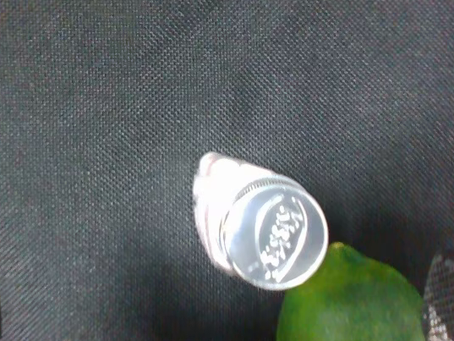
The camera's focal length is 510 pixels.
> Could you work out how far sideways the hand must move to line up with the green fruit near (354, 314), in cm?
right 4.7 cm
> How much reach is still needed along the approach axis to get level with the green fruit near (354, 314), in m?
0.029 m
